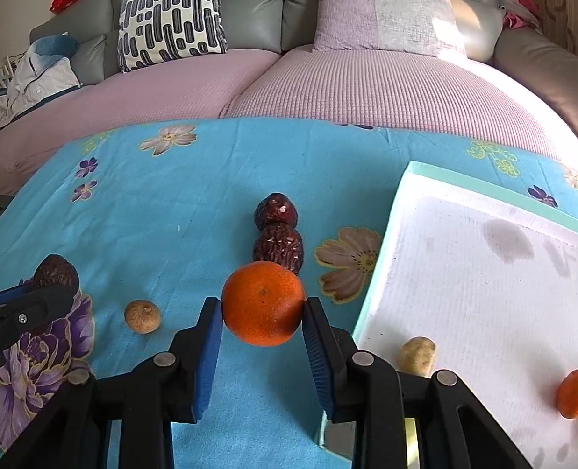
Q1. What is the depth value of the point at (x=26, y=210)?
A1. 288 millimetres.

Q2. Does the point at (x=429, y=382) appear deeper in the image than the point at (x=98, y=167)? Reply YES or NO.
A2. NO.

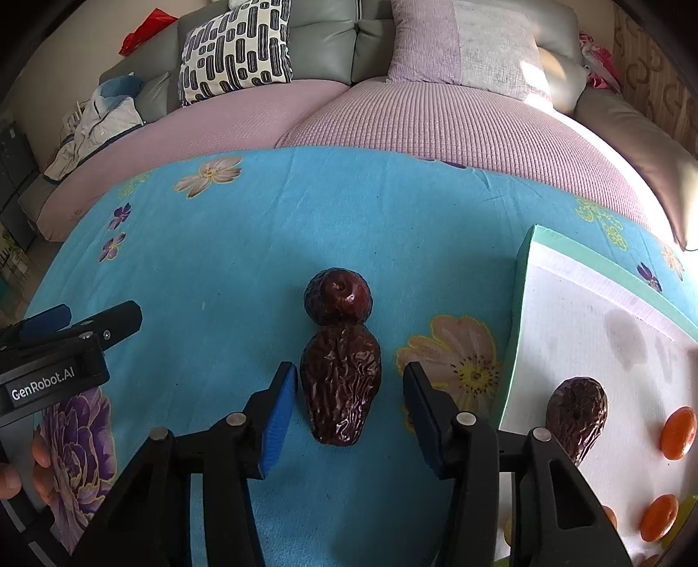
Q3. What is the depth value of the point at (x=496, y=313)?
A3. 140 millimetres.

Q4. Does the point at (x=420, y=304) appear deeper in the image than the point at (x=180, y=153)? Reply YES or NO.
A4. NO.

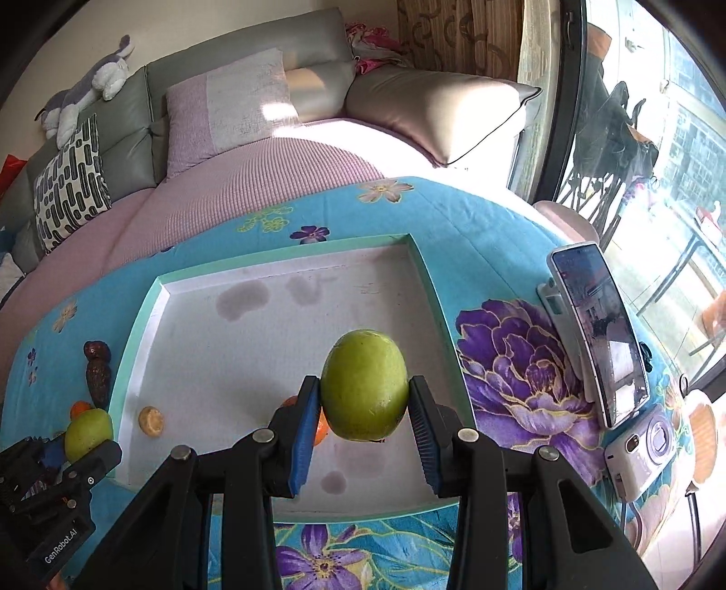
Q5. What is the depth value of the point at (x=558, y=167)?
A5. 676 millimetres.

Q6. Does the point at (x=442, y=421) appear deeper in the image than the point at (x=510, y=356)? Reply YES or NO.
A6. NO.

